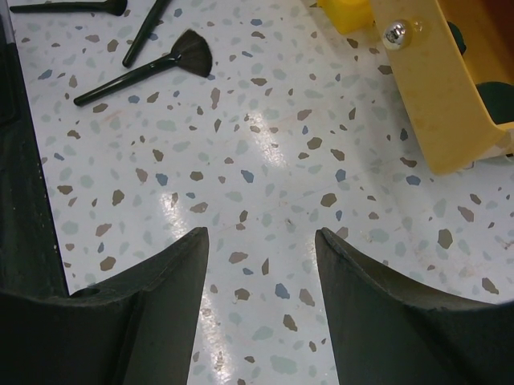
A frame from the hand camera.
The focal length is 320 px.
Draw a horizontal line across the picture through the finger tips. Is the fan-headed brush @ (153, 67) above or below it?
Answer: above
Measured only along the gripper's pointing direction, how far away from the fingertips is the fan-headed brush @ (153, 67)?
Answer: 310 mm
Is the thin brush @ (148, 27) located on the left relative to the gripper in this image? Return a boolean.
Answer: true
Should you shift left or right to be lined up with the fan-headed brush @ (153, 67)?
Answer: left
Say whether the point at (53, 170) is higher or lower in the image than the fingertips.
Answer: higher
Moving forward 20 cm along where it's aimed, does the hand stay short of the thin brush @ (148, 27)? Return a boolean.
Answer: true
